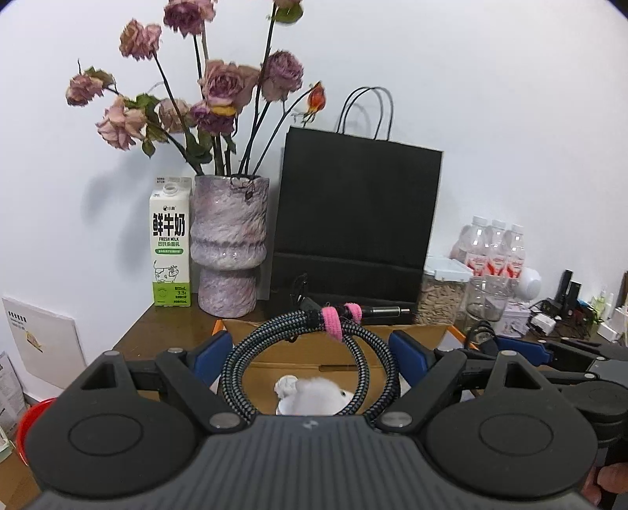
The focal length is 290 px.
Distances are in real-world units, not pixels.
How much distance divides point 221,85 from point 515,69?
0.673 meters

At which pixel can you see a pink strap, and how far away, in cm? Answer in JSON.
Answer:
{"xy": [334, 320], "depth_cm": 15.7}

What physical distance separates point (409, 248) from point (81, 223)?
2.386 feet

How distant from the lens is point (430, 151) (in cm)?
41.7

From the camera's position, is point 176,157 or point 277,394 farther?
point 176,157

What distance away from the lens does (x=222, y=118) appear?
0.324 metres

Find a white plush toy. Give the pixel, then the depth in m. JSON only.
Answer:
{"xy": [310, 396], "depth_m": 0.253}

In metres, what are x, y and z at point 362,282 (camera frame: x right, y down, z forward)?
(0.084, 0.033, 0.487)

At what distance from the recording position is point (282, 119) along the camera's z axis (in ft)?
1.551

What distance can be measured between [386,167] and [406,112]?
0.583 ft

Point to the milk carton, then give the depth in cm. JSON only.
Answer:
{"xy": [171, 245], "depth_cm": 47.1}

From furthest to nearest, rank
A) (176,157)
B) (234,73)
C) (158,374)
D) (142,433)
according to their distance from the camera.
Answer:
(176,157), (234,73), (158,374), (142,433)

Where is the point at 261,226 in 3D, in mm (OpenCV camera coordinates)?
(-82, -60, 478)

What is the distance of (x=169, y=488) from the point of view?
0.114 ft

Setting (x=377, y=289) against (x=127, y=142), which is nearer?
(x=127, y=142)

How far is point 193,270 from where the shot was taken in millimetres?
525

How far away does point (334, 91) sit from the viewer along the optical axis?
0.491 m

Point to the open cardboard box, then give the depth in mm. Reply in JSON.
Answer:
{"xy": [428, 334], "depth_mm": 399}

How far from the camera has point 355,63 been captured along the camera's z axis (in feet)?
1.550

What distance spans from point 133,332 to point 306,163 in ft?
1.273

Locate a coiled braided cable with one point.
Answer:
[306, 353]

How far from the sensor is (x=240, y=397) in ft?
0.384
